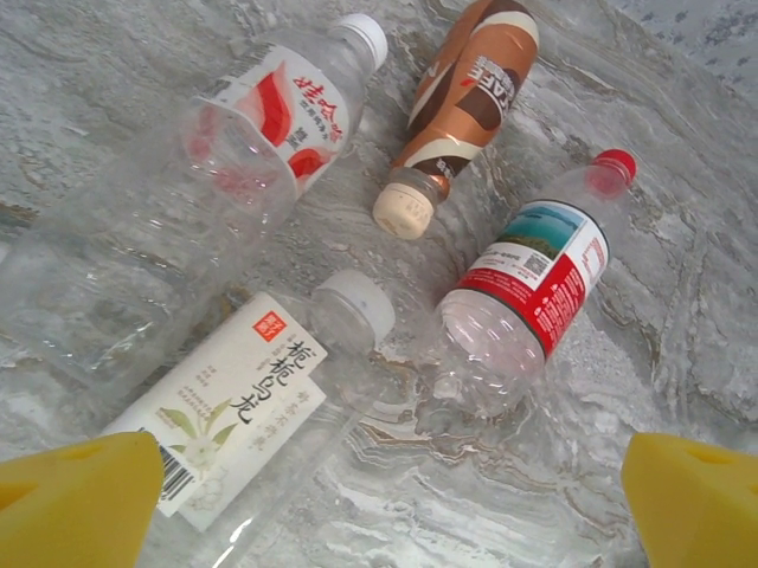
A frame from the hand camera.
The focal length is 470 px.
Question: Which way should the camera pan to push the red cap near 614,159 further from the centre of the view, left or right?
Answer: left

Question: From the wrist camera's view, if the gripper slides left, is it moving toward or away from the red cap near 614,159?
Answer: away from

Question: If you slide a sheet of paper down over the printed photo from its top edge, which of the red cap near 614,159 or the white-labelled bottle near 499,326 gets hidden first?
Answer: the red cap

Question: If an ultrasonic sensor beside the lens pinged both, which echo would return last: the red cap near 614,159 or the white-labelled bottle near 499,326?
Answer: the red cap

